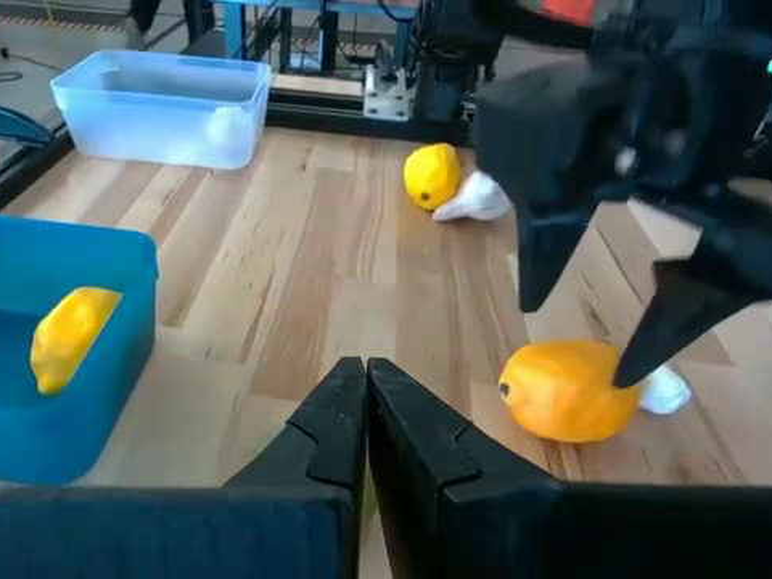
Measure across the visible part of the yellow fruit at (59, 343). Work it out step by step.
True size ≈ 5.5 cm
Edges: (36, 380), (96, 287)
Apparent size = √((96 - 36)² + (380 - 287)²) = 111 px
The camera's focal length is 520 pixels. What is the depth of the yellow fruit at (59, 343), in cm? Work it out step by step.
Depth = focal length × true size / apparent size = 520 × 5.5 / 111 = 25.8 cm
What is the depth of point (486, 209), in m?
0.43
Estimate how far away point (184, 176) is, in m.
0.48
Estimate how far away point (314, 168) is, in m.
0.51
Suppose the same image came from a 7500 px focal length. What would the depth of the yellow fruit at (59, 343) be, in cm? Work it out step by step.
Depth = focal length × true size / apparent size = 7500 × 5.5 / 111 = 371.6 cm
